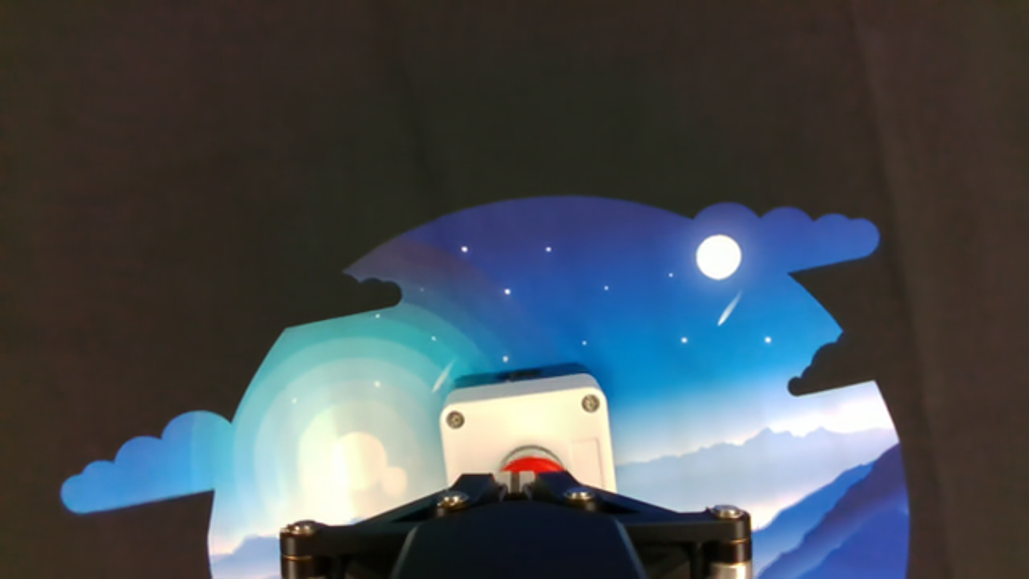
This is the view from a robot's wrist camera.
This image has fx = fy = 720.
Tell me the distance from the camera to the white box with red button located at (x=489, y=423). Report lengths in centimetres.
30.3 centimeters.
